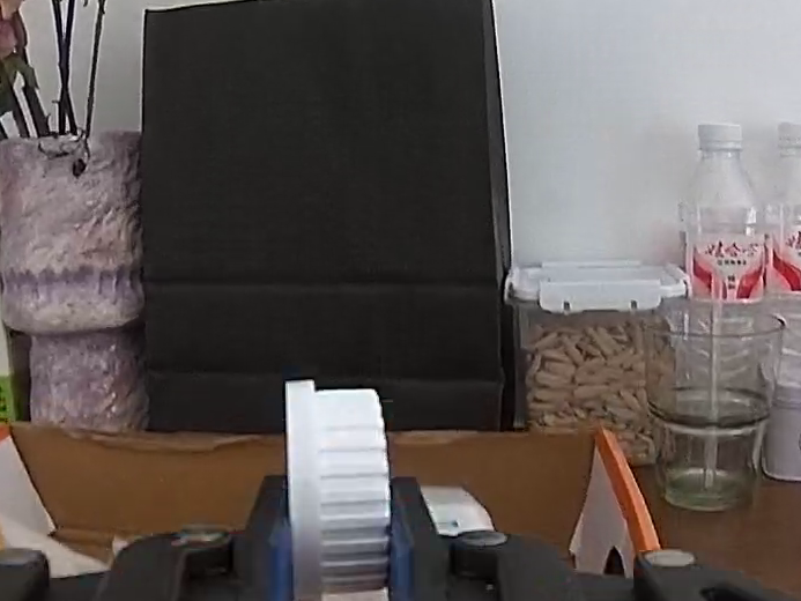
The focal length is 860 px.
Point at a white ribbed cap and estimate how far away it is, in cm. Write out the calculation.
Pixel: (339, 501)
Opposite edges: (287, 496), (390, 494)
Span in pixels = √((390 − 287)² + (496 − 494)²) = 103 px
True span ≈ 1.4 cm
Distance = focal length × true span / span in pixels = 860 × 1.4 / 103 = 11.7 cm
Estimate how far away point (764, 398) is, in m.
0.48
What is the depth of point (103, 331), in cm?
63.6
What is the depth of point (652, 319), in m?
0.51
